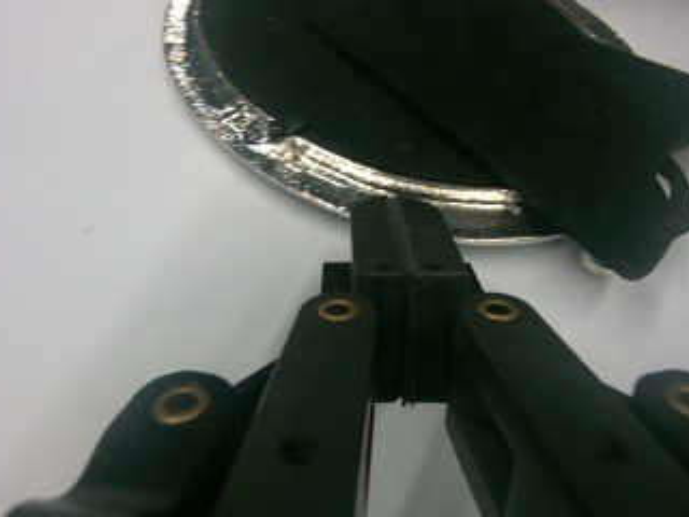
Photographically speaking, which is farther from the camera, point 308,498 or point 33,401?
point 33,401

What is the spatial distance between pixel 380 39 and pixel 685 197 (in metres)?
0.098

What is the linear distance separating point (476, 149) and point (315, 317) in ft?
0.223

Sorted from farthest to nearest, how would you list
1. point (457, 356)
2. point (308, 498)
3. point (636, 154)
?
point (636, 154)
point (457, 356)
point (308, 498)

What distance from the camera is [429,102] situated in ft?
0.423

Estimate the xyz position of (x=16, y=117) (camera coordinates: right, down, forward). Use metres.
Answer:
(-0.111, -0.048, 0.161)

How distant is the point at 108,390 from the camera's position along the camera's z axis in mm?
113

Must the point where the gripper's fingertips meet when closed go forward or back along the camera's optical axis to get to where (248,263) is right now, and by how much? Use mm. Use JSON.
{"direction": "forward", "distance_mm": 21}

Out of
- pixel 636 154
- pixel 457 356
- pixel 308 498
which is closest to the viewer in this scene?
pixel 308 498

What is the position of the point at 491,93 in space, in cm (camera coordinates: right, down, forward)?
(4.2, -4.7, 13.1)

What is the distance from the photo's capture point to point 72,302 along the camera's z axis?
0.410ft

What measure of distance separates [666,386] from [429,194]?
68mm

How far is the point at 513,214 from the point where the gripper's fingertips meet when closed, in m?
0.034

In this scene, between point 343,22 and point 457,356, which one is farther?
point 343,22

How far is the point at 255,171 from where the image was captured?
0.138 metres

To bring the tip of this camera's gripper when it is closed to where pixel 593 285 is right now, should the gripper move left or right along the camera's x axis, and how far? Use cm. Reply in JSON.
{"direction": "right", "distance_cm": 5.7}

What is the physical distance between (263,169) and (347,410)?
8.7cm

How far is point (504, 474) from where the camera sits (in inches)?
2.49

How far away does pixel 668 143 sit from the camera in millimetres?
113

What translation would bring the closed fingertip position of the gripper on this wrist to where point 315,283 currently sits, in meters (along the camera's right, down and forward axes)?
(-0.016, 0.011, 0.016)

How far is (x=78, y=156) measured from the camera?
150 millimetres

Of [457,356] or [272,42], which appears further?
[272,42]

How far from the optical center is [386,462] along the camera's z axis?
0.339ft

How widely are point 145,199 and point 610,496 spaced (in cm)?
13.5

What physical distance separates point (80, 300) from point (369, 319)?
3.54 inches

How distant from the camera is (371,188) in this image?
0.382ft

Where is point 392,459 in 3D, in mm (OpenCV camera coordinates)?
(11, 45, 104)
